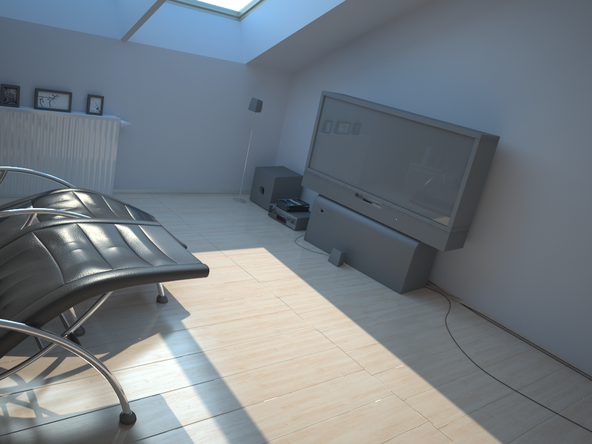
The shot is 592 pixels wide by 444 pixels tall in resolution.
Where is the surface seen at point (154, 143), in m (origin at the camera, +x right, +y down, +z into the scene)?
(-1.48, -0.81, 5.33)

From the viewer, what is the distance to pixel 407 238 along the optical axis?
4310 mm

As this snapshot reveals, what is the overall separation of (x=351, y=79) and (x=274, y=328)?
3.03m

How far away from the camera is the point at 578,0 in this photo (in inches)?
143

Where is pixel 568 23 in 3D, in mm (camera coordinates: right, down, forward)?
(1953, -1421, 3680)

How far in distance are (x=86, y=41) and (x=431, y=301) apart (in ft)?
12.5

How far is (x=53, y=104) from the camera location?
15.0ft

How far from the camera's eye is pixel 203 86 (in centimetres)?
543

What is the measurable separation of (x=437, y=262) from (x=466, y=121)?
4.13 ft

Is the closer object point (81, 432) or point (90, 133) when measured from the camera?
point (81, 432)

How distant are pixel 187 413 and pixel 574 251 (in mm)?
2907

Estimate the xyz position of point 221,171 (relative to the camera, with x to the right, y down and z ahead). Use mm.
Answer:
(-864, -582, 5965)

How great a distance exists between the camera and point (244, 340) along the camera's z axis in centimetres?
317

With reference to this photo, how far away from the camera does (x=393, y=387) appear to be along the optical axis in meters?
3.03

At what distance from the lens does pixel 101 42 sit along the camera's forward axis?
184 inches

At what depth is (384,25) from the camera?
4980mm

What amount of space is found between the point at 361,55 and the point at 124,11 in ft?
7.56

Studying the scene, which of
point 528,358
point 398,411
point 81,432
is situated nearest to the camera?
point 81,432

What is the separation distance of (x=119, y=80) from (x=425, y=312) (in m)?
3.50

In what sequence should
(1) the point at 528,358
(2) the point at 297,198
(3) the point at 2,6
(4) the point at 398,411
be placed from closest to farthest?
(4) the point at 398,411
(1) the point at 528,358
(3) the point at 2,6
(2) the point at 297,198

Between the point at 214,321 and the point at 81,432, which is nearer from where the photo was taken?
the point at 81,432

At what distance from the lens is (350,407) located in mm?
2761
